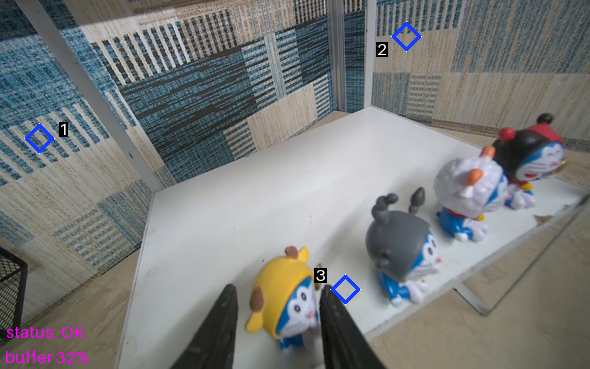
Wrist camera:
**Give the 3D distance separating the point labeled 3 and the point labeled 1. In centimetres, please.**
45.0 centimeters

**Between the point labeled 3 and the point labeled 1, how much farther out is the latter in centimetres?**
18.9 centimeters

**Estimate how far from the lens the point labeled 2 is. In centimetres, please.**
50.0 centimeters

